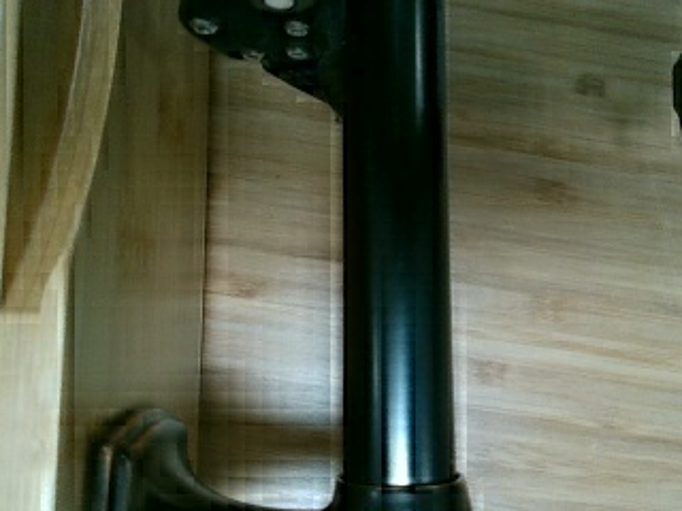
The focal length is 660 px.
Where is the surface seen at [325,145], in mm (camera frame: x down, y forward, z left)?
(-34, 206, 5)

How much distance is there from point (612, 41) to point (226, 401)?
0.545 feet

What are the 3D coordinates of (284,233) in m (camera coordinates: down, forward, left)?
(-0.007, 0.202, 0.017)

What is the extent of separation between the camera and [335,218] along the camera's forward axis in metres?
0.203

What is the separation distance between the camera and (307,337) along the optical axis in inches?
7.79

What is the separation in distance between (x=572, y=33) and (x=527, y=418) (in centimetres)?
12.4

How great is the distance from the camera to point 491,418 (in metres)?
0.194

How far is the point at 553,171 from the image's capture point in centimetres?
20.4

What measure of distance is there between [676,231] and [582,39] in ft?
0.225

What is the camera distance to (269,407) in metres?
0.195

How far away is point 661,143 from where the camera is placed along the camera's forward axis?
204 millimetres

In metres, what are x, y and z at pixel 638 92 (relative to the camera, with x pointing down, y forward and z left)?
(-0.053, 0.207, -0.096)

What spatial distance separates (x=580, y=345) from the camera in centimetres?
19.7

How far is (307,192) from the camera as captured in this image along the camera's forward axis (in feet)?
0.668

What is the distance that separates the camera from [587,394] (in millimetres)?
195

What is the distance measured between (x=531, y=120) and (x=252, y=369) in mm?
116

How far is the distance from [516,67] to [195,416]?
14.4 cm

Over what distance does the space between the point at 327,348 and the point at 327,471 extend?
36 mm
